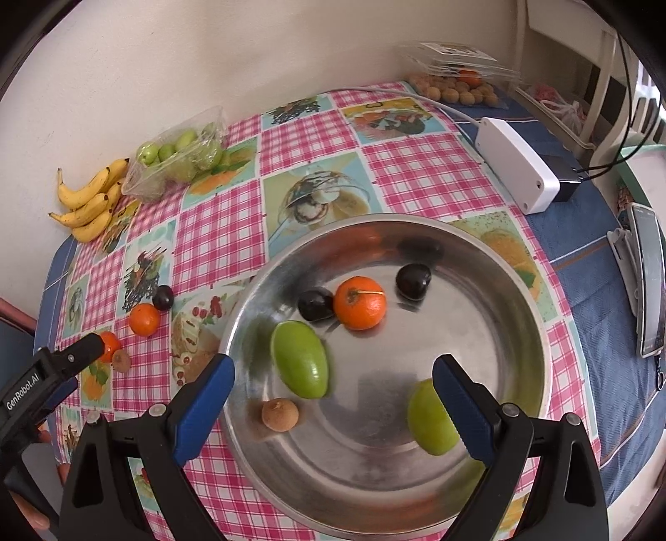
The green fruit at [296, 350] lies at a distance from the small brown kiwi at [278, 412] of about 4.7 cm.
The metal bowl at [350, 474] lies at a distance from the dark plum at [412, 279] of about 14.7 cm.
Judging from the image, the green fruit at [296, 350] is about 5.5 cm long.
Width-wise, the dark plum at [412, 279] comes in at 2.4 cm.
